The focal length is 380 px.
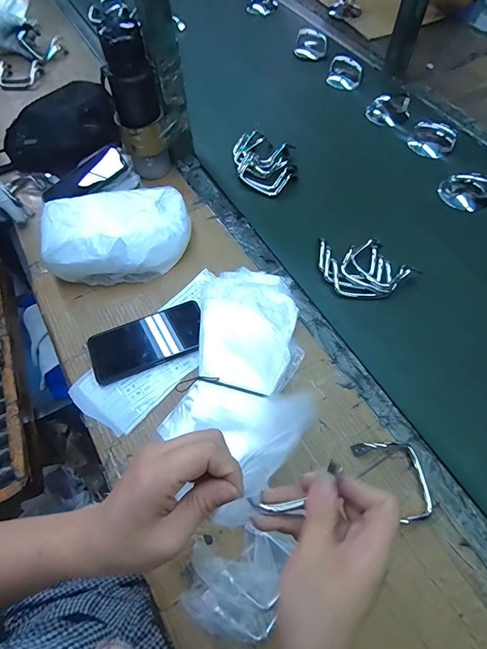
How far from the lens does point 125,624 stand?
37.0 cm

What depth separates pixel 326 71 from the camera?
0.887m

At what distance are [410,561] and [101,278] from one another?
540mm

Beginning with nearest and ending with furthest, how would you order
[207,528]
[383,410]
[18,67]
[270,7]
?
[207,528] → [383,410] → [18,67] → [270,7]

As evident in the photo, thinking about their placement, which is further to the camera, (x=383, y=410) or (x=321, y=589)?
(x=383, y=410)

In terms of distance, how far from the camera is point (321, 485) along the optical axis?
28.4 centimetres

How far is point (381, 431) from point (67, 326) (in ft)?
1.527

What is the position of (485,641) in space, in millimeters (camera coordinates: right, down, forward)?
(238, 312, 371)

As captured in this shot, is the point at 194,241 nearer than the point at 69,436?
Yes

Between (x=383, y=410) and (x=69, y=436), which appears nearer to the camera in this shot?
(x=383, y=410)

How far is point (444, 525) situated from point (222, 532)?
249 millimetres

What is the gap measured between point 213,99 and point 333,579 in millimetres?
1508

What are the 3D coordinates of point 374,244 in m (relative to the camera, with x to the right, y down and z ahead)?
(0.209, -0.128, 0.603)

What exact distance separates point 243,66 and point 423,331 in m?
1.175

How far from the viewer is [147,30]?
1.807ft

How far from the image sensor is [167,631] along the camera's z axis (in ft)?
1.256

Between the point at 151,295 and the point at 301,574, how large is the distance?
432 mm

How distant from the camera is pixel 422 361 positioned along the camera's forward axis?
2.162ft

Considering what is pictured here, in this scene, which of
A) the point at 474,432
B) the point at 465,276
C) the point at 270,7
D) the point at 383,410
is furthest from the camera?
the point at 270,7

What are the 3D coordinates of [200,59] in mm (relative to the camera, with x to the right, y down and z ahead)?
(-138, -861, 1225)

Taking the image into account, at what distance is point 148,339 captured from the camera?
0.528 metres

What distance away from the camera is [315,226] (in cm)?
67.8

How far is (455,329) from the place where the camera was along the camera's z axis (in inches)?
25.40
